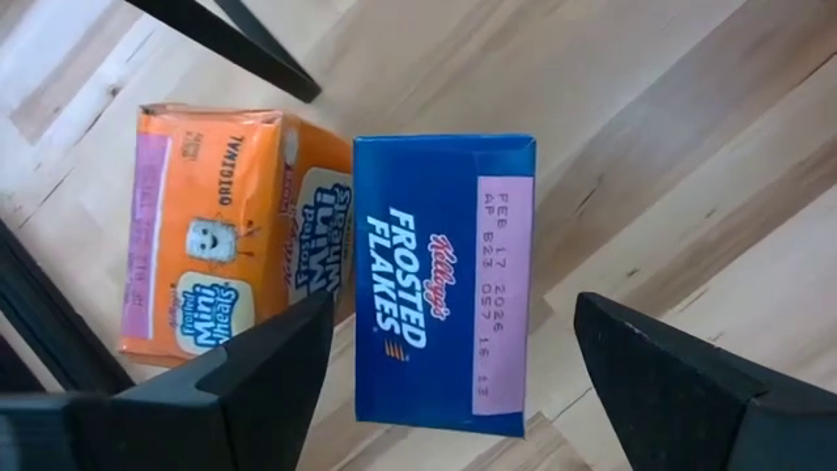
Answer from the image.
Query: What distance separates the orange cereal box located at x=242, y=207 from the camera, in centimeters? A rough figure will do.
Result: 10
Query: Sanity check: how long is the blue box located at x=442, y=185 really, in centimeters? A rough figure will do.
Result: 7
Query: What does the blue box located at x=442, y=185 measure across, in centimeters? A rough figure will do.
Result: 4
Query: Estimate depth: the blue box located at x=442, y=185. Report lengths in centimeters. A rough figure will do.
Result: 10
